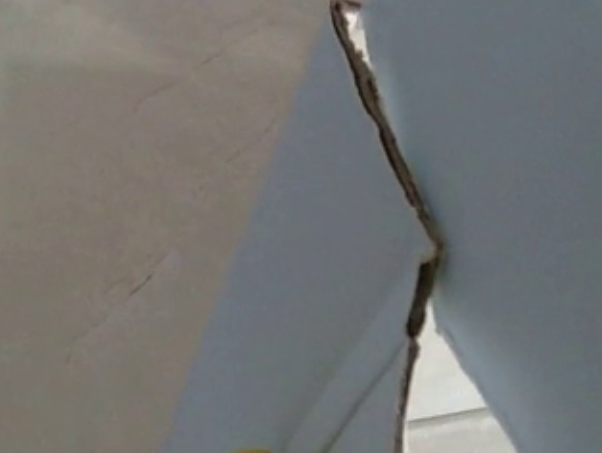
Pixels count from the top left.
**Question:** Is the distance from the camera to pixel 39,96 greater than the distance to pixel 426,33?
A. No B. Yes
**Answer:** B. Yes

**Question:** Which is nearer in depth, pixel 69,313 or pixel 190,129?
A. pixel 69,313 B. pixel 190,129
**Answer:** A. pixel 69,313

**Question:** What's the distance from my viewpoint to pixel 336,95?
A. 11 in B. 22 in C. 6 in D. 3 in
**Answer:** D. 3 in

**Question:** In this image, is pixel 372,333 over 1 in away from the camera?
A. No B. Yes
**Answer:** B. Yes

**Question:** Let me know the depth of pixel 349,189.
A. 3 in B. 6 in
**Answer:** A. 3 in

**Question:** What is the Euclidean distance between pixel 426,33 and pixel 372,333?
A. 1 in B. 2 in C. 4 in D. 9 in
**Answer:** A. 1 in

